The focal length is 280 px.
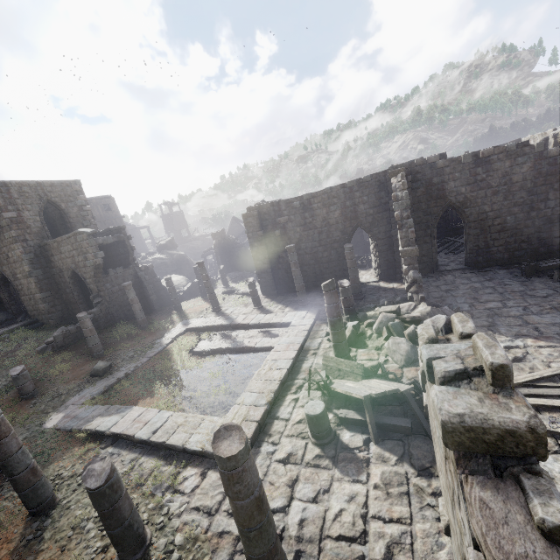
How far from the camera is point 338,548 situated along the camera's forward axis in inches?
205

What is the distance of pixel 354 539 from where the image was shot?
5281 mm

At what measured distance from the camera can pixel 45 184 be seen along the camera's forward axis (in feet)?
69.6

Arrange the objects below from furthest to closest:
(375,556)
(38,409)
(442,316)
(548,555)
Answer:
(38,409)
(375,556)
(442,316)
(548,555)

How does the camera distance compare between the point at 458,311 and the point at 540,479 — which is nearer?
the point at 540,479

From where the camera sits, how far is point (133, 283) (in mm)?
21719

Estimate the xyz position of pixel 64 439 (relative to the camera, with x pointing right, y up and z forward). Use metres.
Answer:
(-7.79, -5.77, 10.11)

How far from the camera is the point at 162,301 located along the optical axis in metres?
24.1

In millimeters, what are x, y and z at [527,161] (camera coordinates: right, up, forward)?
(12842, 6160, 14547)

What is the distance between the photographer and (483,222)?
1603cm

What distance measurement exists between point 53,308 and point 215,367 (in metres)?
15.6

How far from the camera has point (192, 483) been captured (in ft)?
23.9

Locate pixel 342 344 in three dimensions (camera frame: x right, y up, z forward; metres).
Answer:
(2.31, -2.37, 10.33)

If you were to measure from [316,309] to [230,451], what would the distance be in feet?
44.3

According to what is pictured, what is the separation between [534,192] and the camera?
1483 cm

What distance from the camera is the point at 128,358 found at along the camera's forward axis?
15500 mm

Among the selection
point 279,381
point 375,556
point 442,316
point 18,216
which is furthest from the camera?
point 18,216

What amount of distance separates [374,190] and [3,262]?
27024 mm

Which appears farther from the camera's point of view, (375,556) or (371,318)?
(371,318)

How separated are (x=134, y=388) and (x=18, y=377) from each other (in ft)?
16.8

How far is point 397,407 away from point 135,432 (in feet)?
27.2

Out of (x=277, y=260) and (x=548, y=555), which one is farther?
(x=277, y=260)

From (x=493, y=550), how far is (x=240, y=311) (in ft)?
59.6
